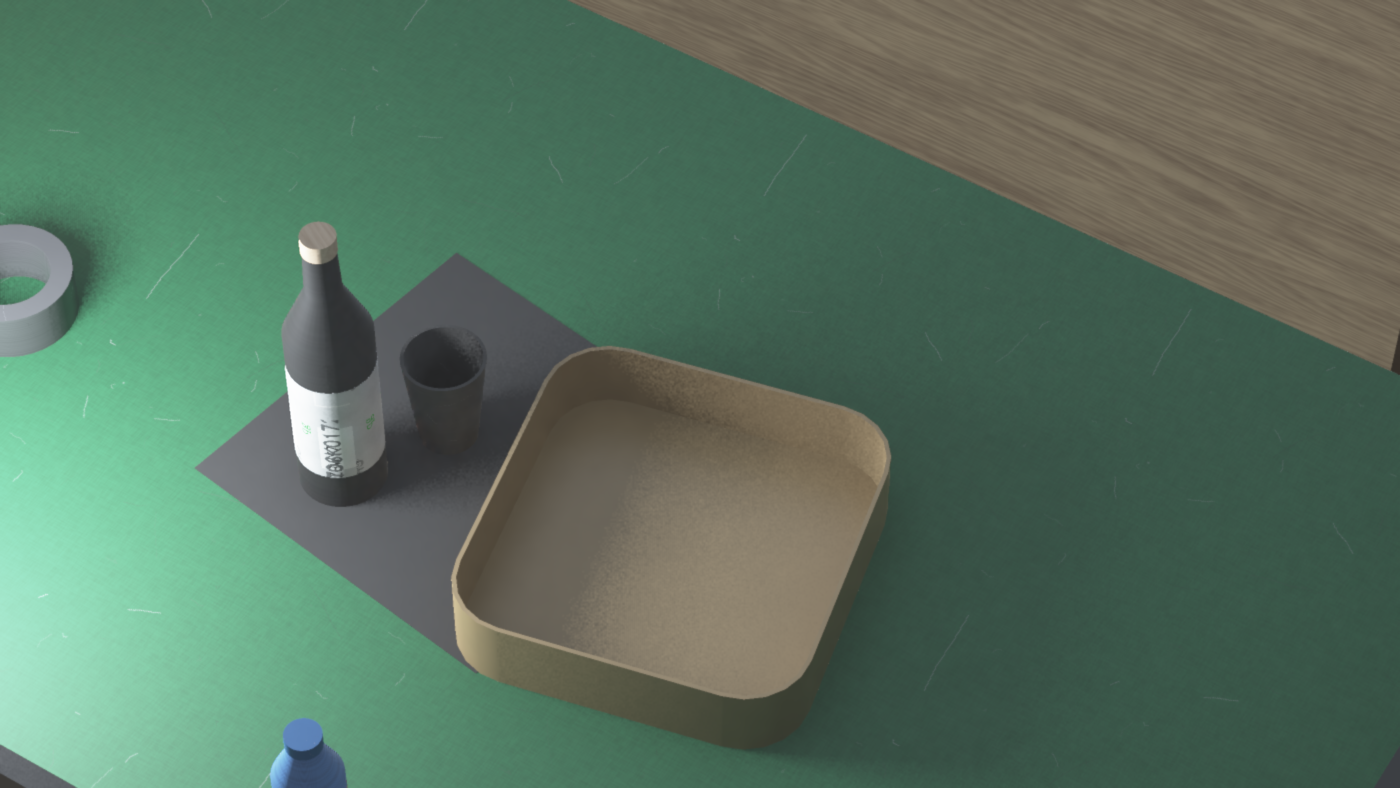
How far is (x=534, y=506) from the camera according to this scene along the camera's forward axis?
325.4cm

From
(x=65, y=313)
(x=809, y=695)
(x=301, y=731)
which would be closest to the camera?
(x=301, y=731)

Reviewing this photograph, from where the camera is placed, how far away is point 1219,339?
338.0cm

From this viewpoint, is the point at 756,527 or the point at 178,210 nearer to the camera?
the point at 756,527

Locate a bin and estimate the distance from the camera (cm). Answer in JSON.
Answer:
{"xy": [673, 546], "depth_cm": 322.7}

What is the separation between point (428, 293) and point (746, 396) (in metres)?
0.329

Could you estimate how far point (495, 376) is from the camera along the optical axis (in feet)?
10.990

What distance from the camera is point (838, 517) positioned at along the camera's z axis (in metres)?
3.247

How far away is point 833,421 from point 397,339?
1.331ft

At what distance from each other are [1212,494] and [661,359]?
483mm

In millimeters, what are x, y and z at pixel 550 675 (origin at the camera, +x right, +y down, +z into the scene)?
(-121, 228, 3108)

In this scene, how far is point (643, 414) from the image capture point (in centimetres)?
331.9

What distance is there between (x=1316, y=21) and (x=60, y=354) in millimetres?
1808

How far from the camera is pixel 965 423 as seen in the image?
10.885ft

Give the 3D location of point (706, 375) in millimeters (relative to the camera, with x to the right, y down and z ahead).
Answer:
(6, -16, 3264)

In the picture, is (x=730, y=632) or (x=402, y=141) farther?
(x=402, y=141)

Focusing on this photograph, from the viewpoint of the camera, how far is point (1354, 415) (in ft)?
10.908

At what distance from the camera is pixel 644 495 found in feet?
10.701
